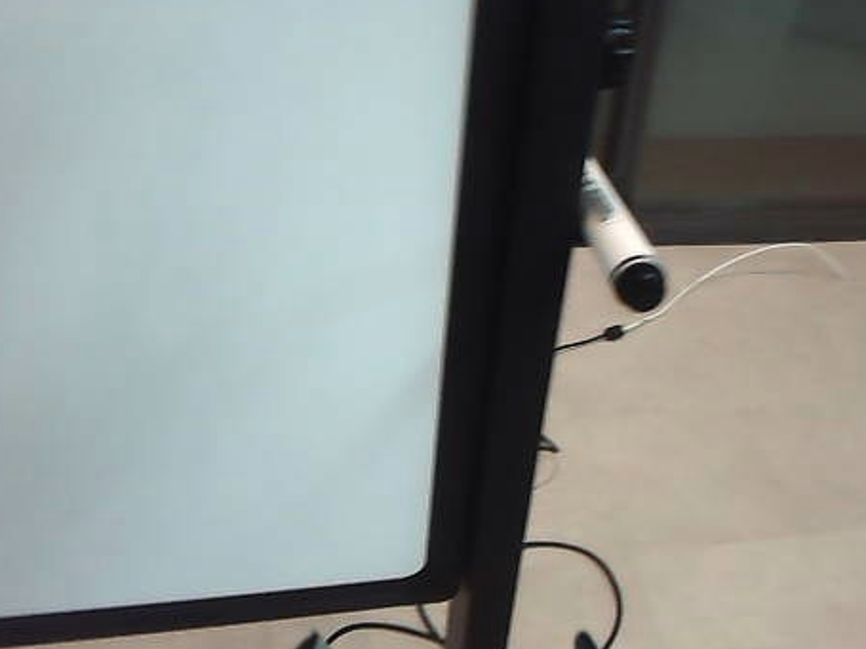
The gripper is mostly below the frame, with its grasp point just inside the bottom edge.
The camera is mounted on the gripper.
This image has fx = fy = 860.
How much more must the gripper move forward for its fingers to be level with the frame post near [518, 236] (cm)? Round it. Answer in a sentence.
For the fingertips to be even with the frame post near [518, 236], the arm must advance 18 centimetres.
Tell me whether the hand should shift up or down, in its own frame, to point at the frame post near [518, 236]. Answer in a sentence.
To aim directly at the frame post near [518, 236], the end effector must shift, in its own frame, down.
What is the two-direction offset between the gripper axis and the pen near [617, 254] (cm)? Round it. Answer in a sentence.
The alignment correction needed for the pen near [617, 254] in the gripper frame is 3 centimetres right and 4 centimetres down.
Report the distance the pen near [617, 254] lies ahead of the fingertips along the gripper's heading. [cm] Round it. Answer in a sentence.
The forward offset of the pen near [617, 254] from the gripper's fingertips along the approach axis is 16 centimetres.
